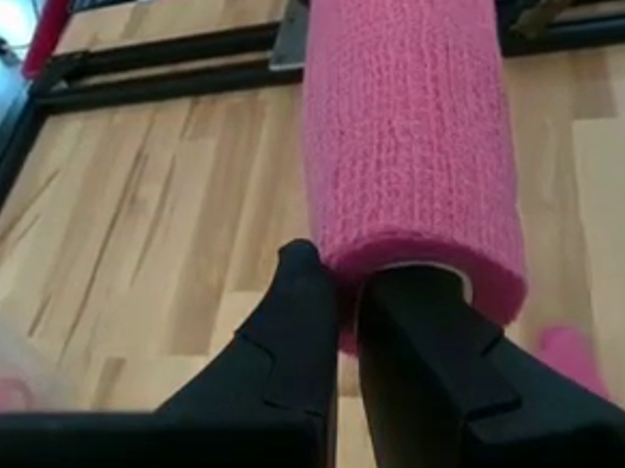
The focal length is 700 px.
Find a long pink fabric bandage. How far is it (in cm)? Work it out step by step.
Position in the image: (404, 104)
Edge pixels: (303, 115), (504, 93)
Span in the image = √((504 - 303)² + (115 - 93)²) = 202 px
Physical span ≈ 3.3 cm
Depth = focal length · physical span / span in the image = 700 · 3.3 / 202 = 11.4 cm
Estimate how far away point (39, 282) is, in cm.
62.5
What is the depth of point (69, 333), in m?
0.58
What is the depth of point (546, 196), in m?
0.50
